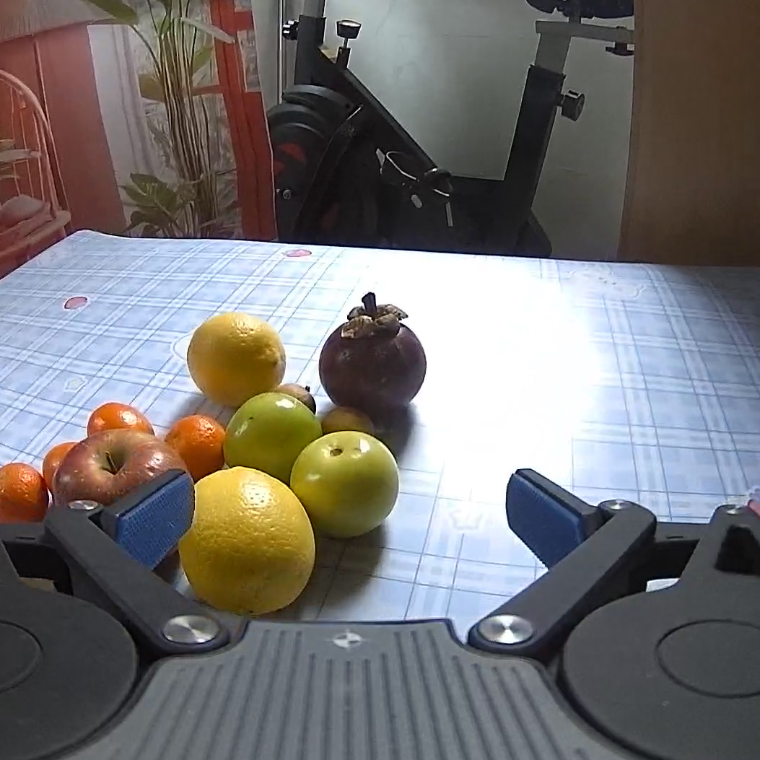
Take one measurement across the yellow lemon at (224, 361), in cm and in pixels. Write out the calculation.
True span: about 5.6 cm
Edge pixels: (192, 378), (278, 335)
Span in the image = sqrt((278 - 192)^2 + (378 - 335)^2) = 96 px
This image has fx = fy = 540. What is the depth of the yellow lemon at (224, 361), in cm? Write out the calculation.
Depth = focal length * true span / span in the image = 540 * 5.6 / 96 = 31.5 cm
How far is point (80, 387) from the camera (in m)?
0.352
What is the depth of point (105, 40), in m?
0.821
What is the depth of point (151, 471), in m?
0.209
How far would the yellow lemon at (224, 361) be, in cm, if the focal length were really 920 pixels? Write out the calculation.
Depth = focal length * true span / span in the image = 920 * 5.6 / 96 = 53.7 cm
